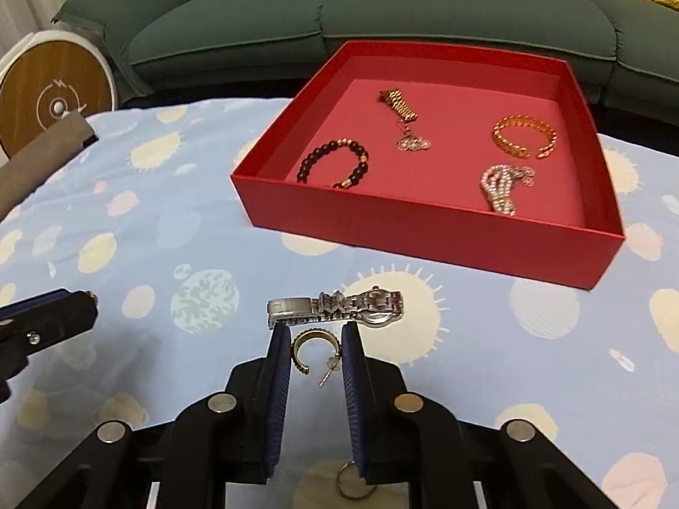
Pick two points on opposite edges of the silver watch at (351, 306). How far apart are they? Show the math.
Actual size ≈ 7.6 cm
Edge pixels: (267, 308), (402, 306)
Size in the image = √((402 − 267)² + (308 − 306)²) = 135 px
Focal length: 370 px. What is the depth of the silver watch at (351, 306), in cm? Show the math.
Depth = focal length × actual size ÷ size in the image = 370 × 7.6 ÷ 135 = 20.8 cm
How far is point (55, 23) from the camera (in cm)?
99.4
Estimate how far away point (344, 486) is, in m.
0.14
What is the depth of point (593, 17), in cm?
53.3
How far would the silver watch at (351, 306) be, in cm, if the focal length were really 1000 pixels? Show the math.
Depth = focal length × actual size ÷ size in the image = 1000 × 7.6 ÷ 135 = 56.3 cm
